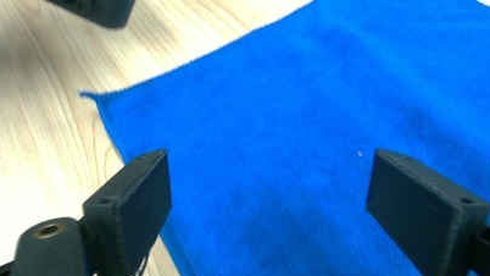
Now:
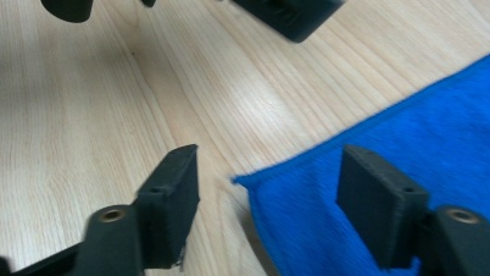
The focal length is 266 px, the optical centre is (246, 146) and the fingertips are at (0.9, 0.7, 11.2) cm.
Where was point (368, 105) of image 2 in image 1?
[211, 46]
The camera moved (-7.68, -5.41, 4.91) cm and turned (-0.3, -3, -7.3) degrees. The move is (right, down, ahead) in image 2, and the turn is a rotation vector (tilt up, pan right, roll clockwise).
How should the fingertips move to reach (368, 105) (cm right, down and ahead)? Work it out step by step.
Same point in image 1: (211, 46)
Lens distortion: small
Corrected for the turn = (211, 46) rotated by (0.3, 3, 7.3) degrees = (238, 42)
Shift in x = 238 - 368 = -130 px
Pixels from centre = 238 - 246 = -8 px
Depth = (focal length × move right - pixels from centre × move ahead) / shift = (266 × (-7.68) - (-8) × 4.91) / (-130) = (-2042.88 - (-39.28)) / (-130) = -2003.6 / (-130) = 15.4 cm
Right of the camera = (x - centre x) × depth / focal length = (368 - 246) × 15.4 / 266 = 7.1 cm
Down from the camera = (y - centre y) × depth / focal length = (105 - 146) × 15.4 / 266 = -2.4 cm
Offset = (right, down, depth) - fingertips = (7.1, -2.4, 15.4) - (0.9, 0.7, 11.2) = (6.2, -3.1, 4.2) cm
Between the fingers? no
